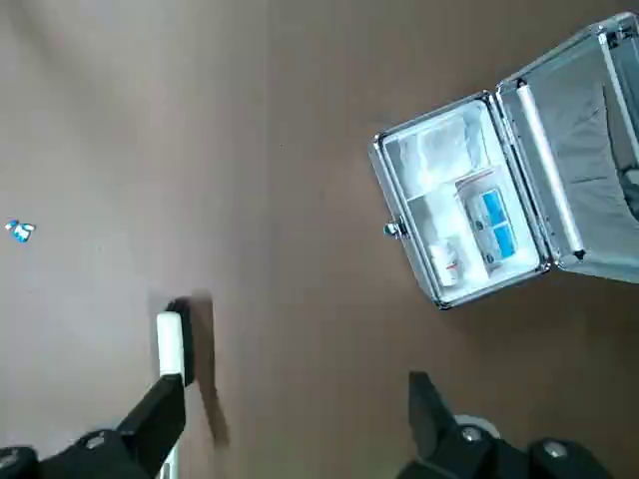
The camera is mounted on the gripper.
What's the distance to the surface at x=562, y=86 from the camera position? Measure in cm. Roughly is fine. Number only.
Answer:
42
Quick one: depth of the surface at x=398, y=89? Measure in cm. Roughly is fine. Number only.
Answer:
60
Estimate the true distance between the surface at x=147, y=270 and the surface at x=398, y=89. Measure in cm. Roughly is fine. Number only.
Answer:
50
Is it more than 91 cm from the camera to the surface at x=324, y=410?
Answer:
No.
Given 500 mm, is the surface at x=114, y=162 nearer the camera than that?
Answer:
No.
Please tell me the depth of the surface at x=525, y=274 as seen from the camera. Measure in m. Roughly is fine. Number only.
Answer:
0.51
